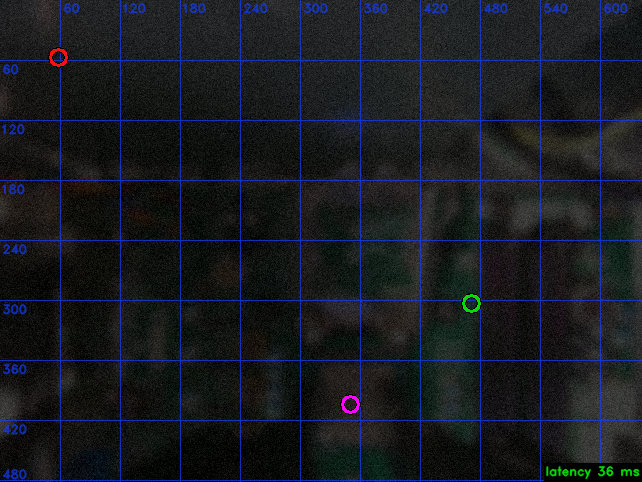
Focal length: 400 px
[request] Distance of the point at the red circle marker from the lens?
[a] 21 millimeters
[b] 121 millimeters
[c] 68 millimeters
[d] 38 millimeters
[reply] c
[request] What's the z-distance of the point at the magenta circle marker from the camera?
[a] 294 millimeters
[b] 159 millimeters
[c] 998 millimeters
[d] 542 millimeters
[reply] b
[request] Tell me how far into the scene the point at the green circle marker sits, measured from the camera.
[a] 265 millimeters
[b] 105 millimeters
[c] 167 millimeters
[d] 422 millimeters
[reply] c
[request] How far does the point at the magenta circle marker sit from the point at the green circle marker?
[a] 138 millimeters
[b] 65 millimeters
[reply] b
